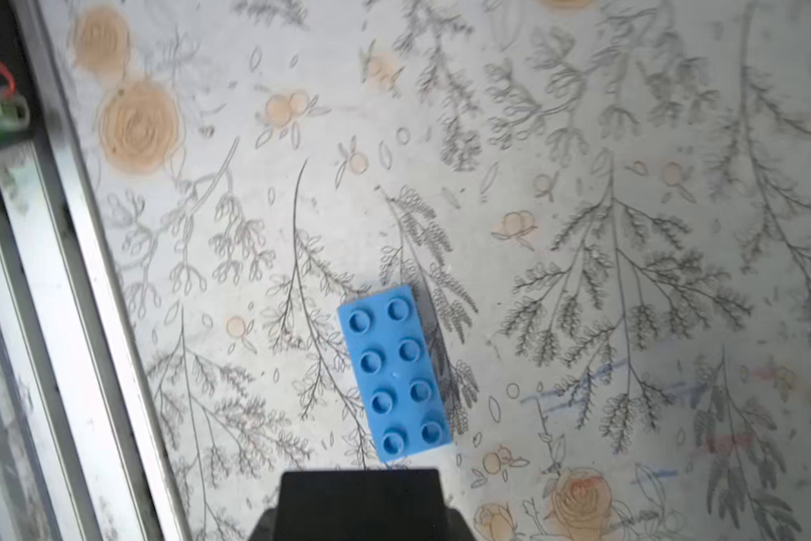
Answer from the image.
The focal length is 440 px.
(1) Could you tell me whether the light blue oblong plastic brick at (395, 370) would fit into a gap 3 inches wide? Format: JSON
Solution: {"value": true}
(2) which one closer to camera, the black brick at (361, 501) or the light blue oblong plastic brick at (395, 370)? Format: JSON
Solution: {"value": "black brick"}
